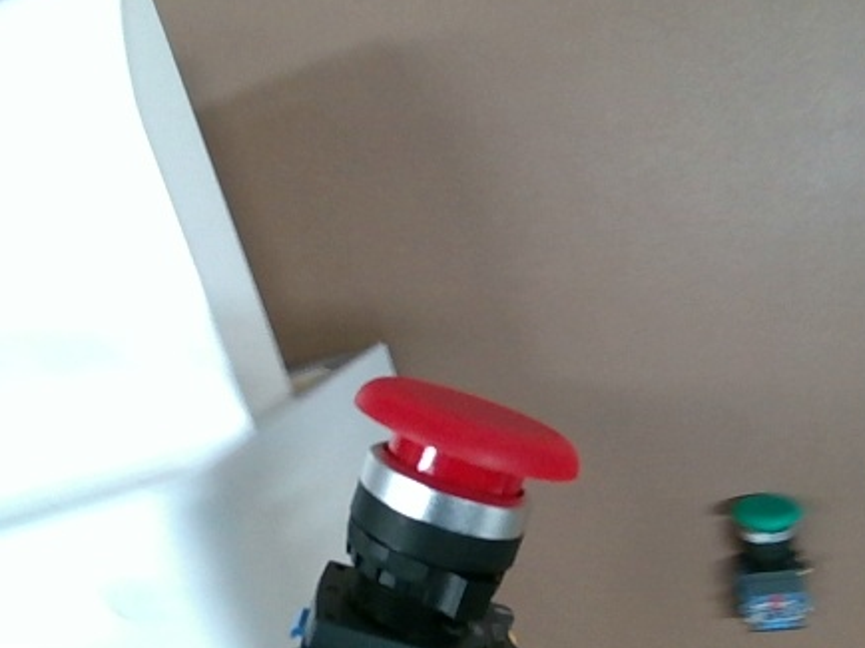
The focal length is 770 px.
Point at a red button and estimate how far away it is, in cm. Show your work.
Location: (463, 431)
Endpoints: (356, 401), (552, 480)
Apparent size = √((552 - 356)² + (480 - 401)²) = 211 px
Real size ≈ 3.6 cm
Depth = focal length · real size / apparent size = 770 · 3.6 / 211 = 13.1 cm
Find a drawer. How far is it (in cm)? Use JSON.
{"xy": [74, 627], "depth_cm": 28.3}
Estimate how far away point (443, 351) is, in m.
0.487
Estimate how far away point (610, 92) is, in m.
0.436
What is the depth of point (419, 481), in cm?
12.2
